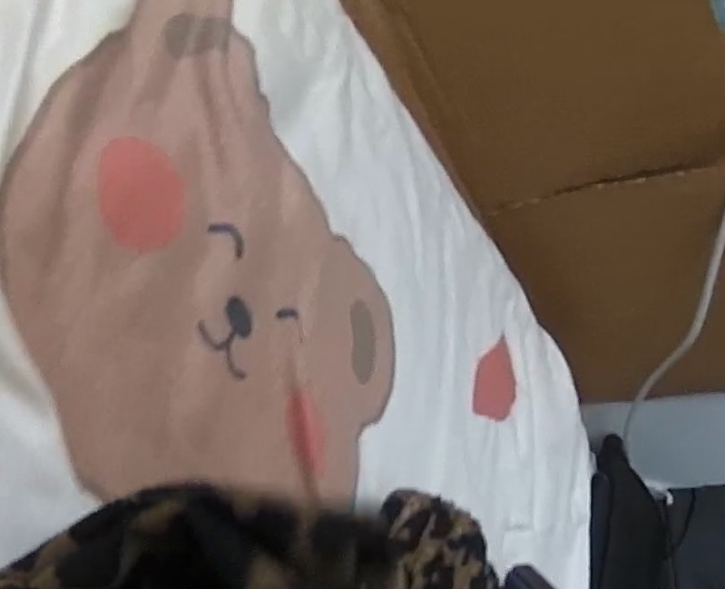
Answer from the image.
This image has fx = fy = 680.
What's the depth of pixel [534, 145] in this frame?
48.2 centimetres.

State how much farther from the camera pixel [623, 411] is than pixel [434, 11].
19.5 centimetres.

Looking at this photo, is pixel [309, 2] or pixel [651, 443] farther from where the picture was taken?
Pixel [651, 443].

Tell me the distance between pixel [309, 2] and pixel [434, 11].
13.8 centimetres.

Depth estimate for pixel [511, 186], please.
50.9 centimetres.

